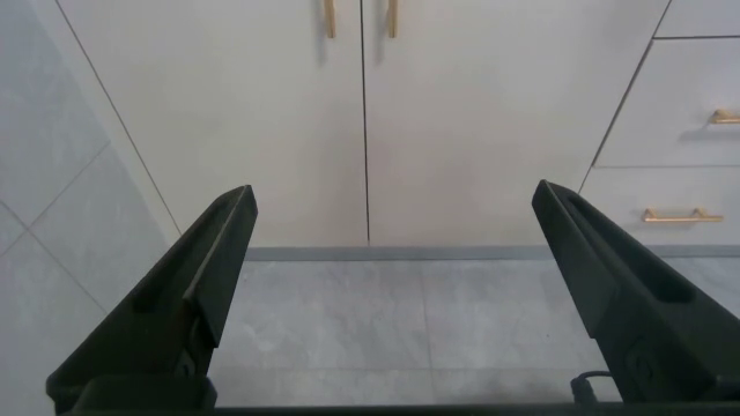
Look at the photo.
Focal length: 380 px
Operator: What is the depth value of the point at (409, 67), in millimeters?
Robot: roughly 566 mm
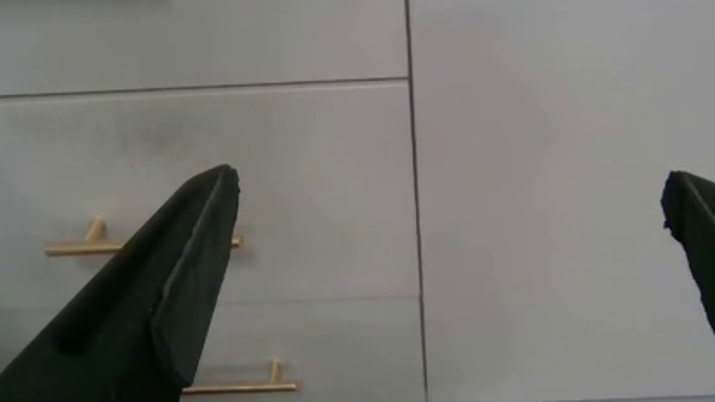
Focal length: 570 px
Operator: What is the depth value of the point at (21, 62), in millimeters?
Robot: roughly 376 mm
